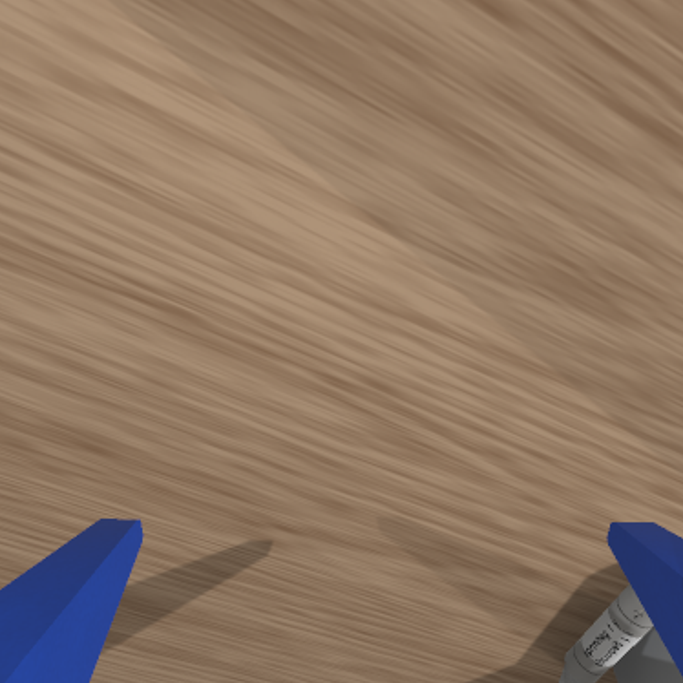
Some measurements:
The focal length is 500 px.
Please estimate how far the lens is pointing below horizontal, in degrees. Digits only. 61
